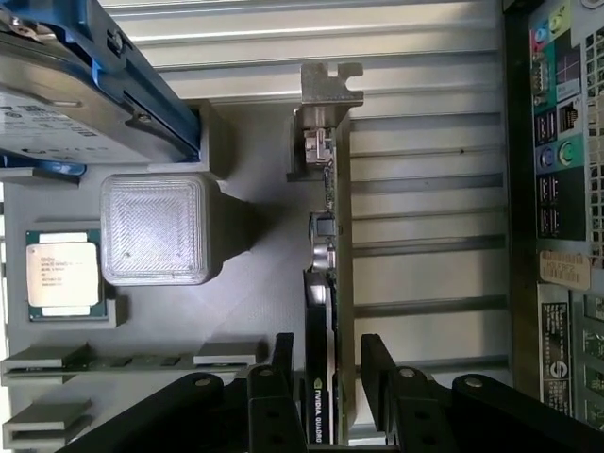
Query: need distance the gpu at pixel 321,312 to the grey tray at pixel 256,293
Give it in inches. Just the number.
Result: 3.2
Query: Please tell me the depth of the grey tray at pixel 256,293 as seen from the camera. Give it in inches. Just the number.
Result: 9.1
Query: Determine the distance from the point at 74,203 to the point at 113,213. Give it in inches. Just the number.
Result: 6.6
